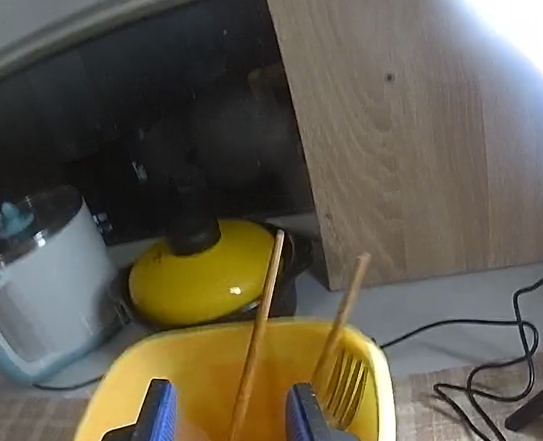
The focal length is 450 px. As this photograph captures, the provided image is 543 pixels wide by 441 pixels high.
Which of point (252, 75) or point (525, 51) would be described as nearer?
point (525, 51)

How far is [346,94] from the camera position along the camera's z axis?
0.39 meters

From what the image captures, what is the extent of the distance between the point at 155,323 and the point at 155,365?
0.457 feet

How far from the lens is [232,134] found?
1.746 feet

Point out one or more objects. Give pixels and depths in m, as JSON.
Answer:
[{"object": "gold fork", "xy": [344, 388], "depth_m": 0.210}]

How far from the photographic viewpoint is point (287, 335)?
0.22 meters

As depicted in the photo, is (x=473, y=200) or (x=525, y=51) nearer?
(x=525, y=51)

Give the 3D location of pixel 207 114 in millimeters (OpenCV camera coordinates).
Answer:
(-74, -128, 522)

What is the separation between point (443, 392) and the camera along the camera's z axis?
0.32m

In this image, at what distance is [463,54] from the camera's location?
358 millimetres

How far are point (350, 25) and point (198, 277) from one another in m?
0.26

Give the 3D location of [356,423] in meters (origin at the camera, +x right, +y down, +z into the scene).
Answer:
(0.042, 0.094, 0.192)

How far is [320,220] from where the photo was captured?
1.433 ft

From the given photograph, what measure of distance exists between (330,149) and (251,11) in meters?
0.18

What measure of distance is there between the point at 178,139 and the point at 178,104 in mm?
46

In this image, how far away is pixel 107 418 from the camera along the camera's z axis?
200 mm

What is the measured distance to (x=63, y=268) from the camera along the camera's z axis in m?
0.41

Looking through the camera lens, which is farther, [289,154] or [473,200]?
[289,154]
